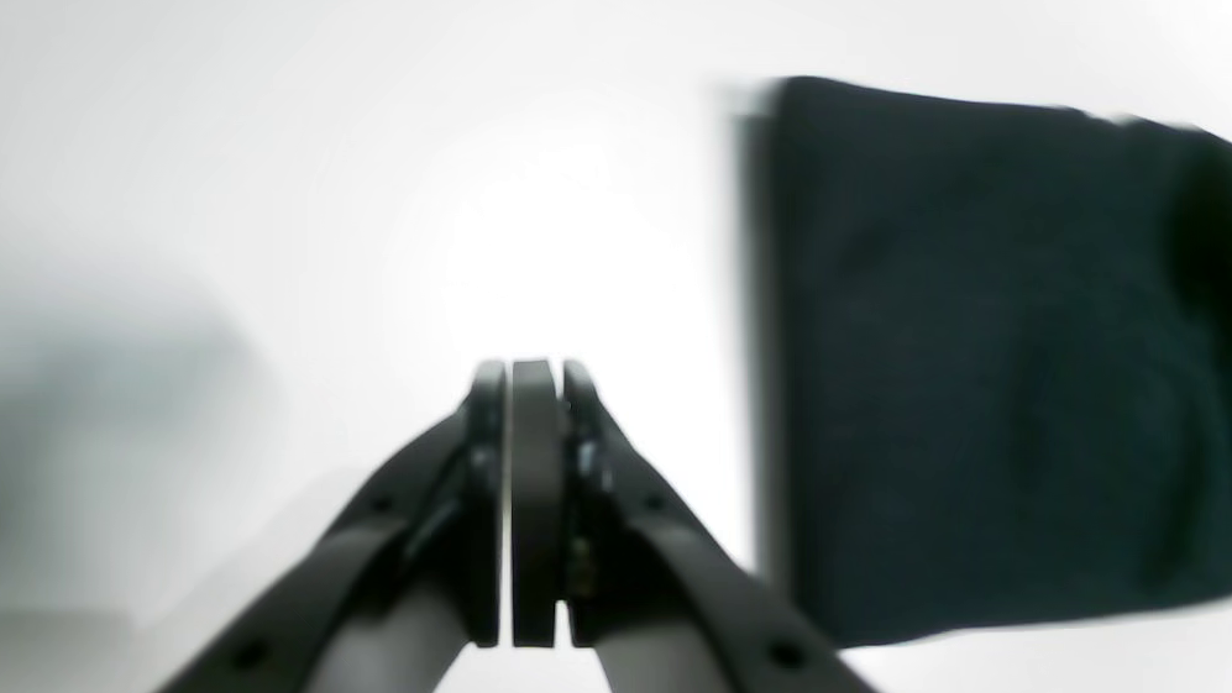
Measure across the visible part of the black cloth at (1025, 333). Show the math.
Physical span: about 18.5 cm
Opposite edges: (1025, 106), (1025, 623)
Apparent span = 623 - 106 = 517 px
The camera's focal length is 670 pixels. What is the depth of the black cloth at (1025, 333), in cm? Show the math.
Depth = focal length * physical span / apparent span = 670 * 18.5 / 517 = 24.0 cm
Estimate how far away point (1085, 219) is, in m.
0.24
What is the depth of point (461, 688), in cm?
19.2
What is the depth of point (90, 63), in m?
0.17
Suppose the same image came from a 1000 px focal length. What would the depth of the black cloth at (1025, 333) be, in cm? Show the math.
Depth = focal length * physical span / apparent span = 1000 * 18.5 / 517 = 35.8 cm
